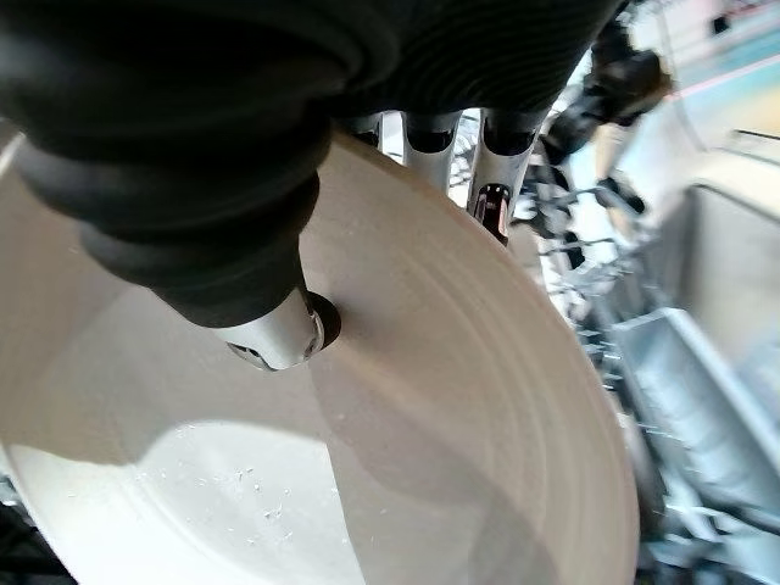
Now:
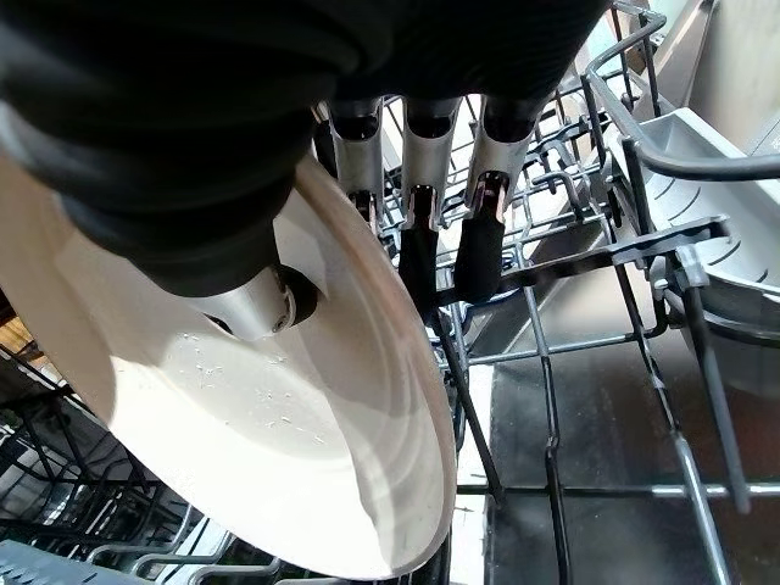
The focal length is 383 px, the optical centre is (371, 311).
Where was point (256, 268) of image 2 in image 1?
on the gripper
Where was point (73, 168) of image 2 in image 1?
on the gripper
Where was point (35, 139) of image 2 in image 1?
on the gripper
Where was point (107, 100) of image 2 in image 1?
on the gripper
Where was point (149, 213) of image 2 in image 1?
on the gripper
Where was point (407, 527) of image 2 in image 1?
out of view
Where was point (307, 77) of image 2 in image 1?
on the gripper
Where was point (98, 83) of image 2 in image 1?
on the gripper
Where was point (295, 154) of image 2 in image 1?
on the gripper
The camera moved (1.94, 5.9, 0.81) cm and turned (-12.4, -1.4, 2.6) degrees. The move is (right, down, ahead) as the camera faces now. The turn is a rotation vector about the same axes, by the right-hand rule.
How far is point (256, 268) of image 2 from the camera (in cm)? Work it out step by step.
In image 1: it moves with the camera, so can't triangulate
Depth ≈ 8.2 cm
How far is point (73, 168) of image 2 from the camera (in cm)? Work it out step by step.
In image 1: it moves with the camera, so can't triangulate
Depth ≈ 5.0 cm
